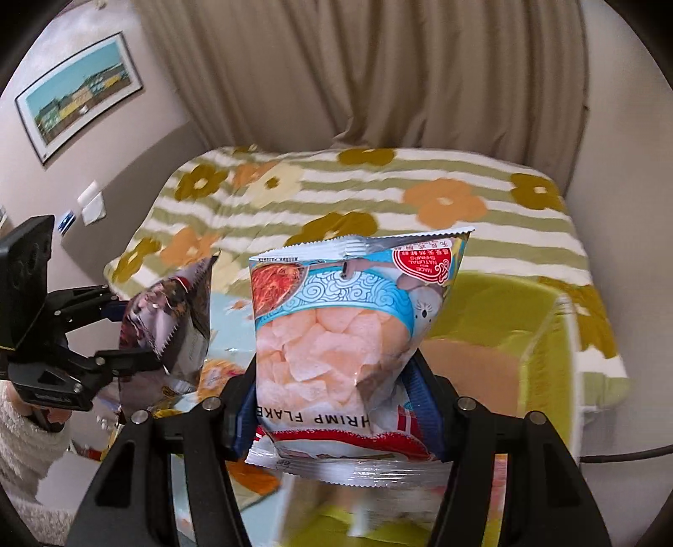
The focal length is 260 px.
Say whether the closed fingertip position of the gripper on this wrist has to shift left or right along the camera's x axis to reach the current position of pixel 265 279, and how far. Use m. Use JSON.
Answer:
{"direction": "left", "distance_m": 0.033}

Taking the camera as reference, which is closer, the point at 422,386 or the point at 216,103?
the point at 422,386

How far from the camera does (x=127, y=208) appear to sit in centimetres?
96.9

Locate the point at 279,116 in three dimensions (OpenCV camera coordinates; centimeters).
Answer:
(-33.2, -97.7, 121.2)

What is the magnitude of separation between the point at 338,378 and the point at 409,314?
0.099 feet

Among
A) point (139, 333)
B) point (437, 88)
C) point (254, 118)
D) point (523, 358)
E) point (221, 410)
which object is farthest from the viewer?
point (254, 118)

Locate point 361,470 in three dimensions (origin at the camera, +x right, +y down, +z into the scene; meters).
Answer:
(0.010, 0.079, 0.092)

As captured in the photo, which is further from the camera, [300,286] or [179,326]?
[179,326]

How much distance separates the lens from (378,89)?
912mm

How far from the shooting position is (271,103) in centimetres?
114.6

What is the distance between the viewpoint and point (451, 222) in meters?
0.732

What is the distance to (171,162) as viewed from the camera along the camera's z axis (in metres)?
1.157

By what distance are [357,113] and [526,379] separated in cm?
122.7

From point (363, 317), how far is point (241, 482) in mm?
315

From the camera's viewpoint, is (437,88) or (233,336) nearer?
(233,336)

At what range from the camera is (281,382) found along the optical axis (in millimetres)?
80

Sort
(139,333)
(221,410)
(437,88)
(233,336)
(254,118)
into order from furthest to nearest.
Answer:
(254,118) > (437,88) > (233,336) > (139,333) > (221,410)

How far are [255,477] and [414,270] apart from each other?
322 millimetres

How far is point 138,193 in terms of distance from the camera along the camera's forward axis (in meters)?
1.006

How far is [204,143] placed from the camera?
133.5 cm

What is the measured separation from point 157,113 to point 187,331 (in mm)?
1702

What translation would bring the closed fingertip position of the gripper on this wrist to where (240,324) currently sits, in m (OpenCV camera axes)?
(-0.178, 0.030, 0.317)

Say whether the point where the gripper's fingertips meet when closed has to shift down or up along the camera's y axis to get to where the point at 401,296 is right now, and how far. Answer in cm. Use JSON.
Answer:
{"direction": "up", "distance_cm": 3.4}

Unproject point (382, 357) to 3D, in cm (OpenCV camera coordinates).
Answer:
(1.4, 2.1, 7.4)

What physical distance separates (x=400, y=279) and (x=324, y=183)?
100.7 centimetres

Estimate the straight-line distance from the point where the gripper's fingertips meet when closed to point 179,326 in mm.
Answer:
104

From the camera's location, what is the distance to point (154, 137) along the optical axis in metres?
1.045
